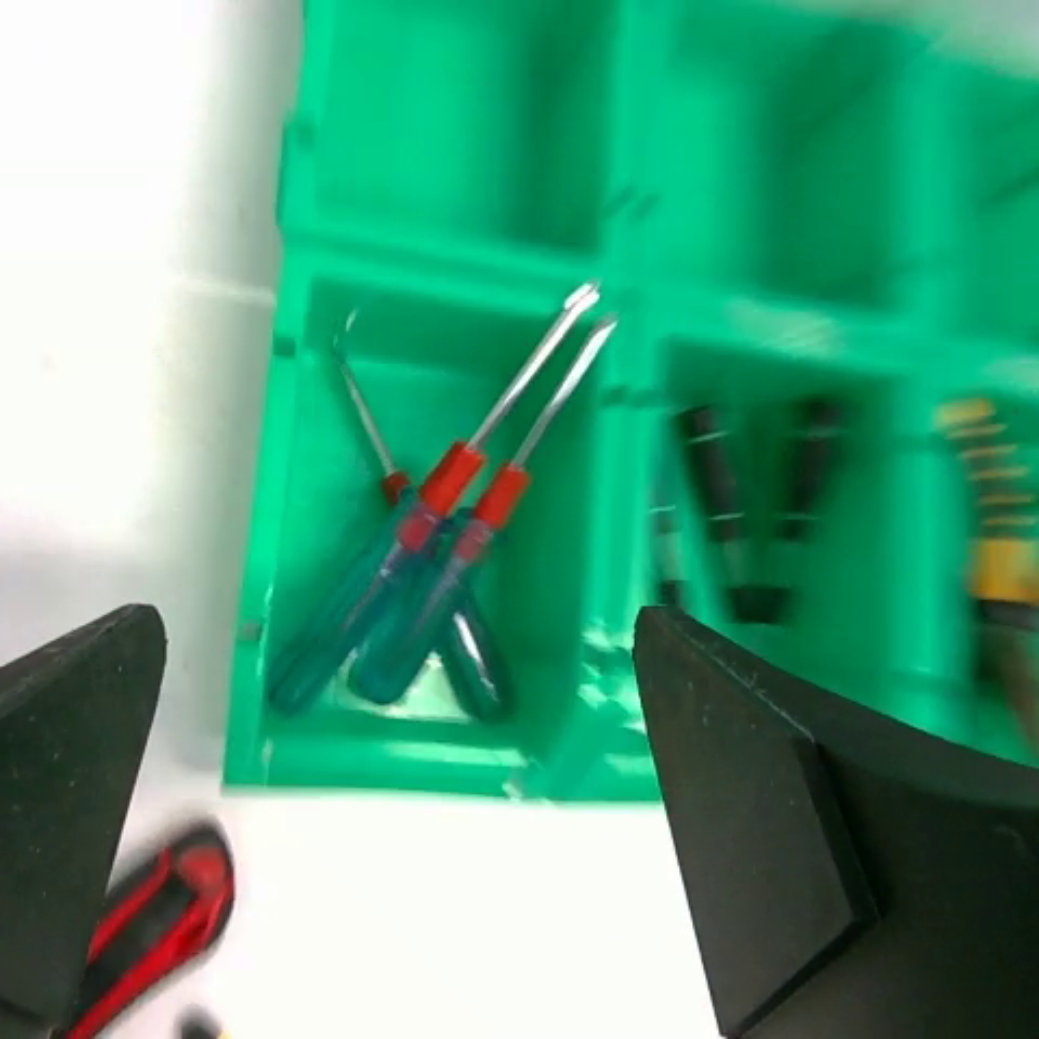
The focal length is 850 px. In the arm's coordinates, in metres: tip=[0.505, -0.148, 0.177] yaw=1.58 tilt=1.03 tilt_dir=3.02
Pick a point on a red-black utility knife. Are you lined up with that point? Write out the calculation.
Red-black utility knife: pixel (167, 914)
Where the gripper would land if lowered vertically: (325, 635)
Offset right in the picture ≈ -0.053 m
Offset up in the picture ≈ -0.096 m
Picture right, in the arm's axes = (cos(yaw), sin(yaw)) = (cos(1.58), sin(1.58)) = (-0.009, 1.000)
Picture up, in the arm's axes = (-sin(yaw), cos(yaw)) = (-1.000, -0.009)
Move = offset right * picture right + offset up * picture up = -0.053 * (-0.009, 1.000) + (-0.096) * (-1.000, -0.009) = (0.096, -0.052) m
Goal = tip + move = (0.505, -0.148) + (0.096, -0.052) = (0.601, -0.200) m
Distance to move = sqrt(0.096^2 + (-0.052)^2) = 0.109 m
Lined up (within 0.02 m)? 0.109 >= 0.02, so no
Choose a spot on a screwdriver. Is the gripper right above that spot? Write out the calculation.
Screwdriver: pixel (392, 659)
Where the gripper would land if lowered vertically: (325, 635)
Offset right in the picture ≈ 0.025 m
Offset up in the picture ≈ -0.008 m
Picture right, in the arm's axes = (cos(yaw), sin(yaw)) = (cos(1.58), sin(1.58)) = (-0.009, 1.000)
Picture up, in the arm's axes = (-sin(yaw), cos(yaw)) = (-1.000, -0.009)
Move = offset right * picture right + offset up * picture up = 0.025 * (-0.009, 1.000) + (-0.008) * (-1.000, -0.009) = (0.008, 0.025) m
Goal = tip + move = (0.505, -0.148) + (0.008, 0.025) = (0.513, -0.123) m
Distance to move = sqrt(0.008^2 + 0.025^2) = 0.026 m
Lined up (within 0.02 m)? 0.026 >= 0.02, so no
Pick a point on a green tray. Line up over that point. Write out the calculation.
Green tray: pixel (810, 204)
Where the gripper would land if lowered vertically: (325, 635)
Offset right in the picture ≈ 0.212 m
Offset up in the picture ≈ 0.189 m
Picture right, in the arm's axes = (cos(yaw), sin(yaw)) = (cos(1.58), sin(1.58)) = (-0.009, 1.000)
Picture up, in the arm's axes = (-sin(yaw), cos(yaw)) = (-1.000, -0.009)
Move = offset right * picture right + offset up * picture up = 0.212 * (-0.009, 1.000) + 0.189 * (-1.000, -0.009) = (-0.191, 0.210) m
Goal = tip + move = (0.505, -0.148) + (-0.191, 0.210) = (0.314, 0.062) m
Distance to move = sqrt((-0.191)^2 + 0.210^2) = 0.284 m
Already lined up (within 0.02 m)? 0.284 >= 0.02, so no
